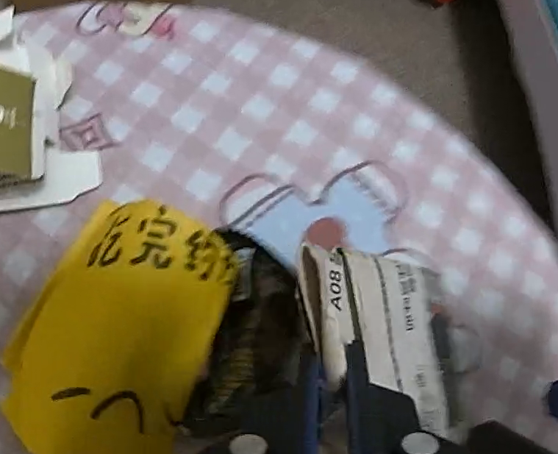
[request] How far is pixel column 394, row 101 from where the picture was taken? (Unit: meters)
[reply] 0.227 meters.
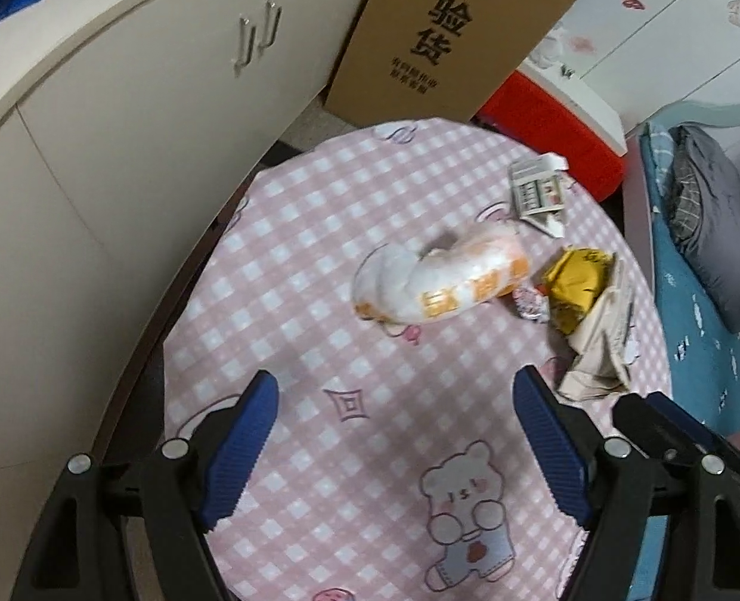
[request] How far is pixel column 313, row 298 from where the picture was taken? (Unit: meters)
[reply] 0.249 meters.
